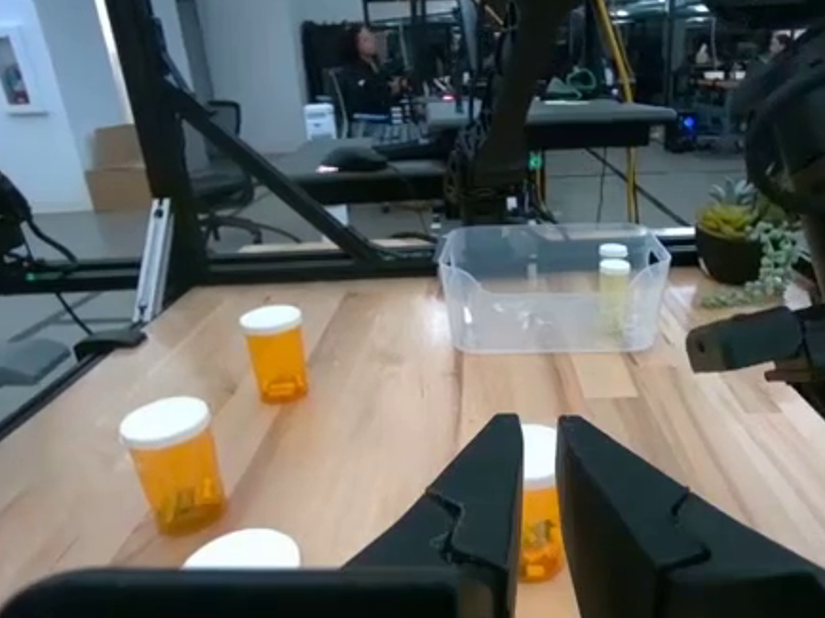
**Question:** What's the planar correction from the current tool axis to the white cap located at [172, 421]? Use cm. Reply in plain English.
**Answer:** You'd move 18 cm to the left and 10 cm down.

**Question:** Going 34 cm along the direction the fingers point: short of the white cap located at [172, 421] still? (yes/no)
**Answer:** No

